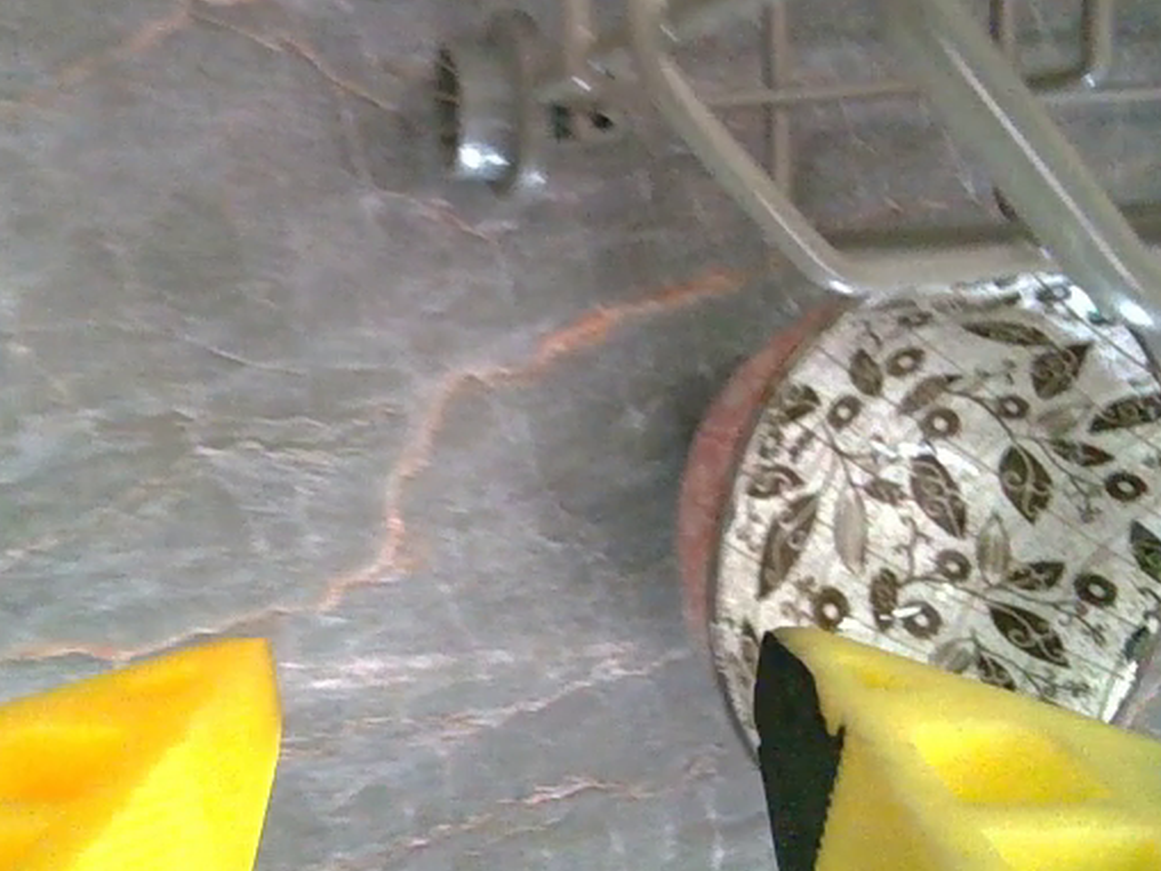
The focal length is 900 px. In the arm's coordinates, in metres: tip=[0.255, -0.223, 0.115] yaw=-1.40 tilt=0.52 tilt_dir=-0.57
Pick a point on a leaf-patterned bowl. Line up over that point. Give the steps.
Leaf-patterned bowl: at (949, 485)
Going straight down, the gripper lands at: (344, 477)
Gap right in the image ≈ 0.145 m
Gap up in the image ≈ -0.012 m
Image right, in the arm's axes = (cos(yaw), sin(yaw)) = (cos(-1.40), sin(-1.40)) = (0.170, -0.985)
Image up, in the arm's axes = (-sin(yaw), cos(yaw)) = (0.985, 0.170)
Move = gap right × image right + gap up × image up = 0.145 × (0.170, -0.985) + (-0.012) × (0.985, 0.170) = (0.013, -0.145) m
Target = tip + move = (0.255, -0.223) + (0.013, -0.145) = (0.268, -0.368) m
Length of the move = √(0.013² + (-0.145)²) = 0.146 m
Lined up before moving (within 0.02 m)? 0.146 ≥ 0.02, so no
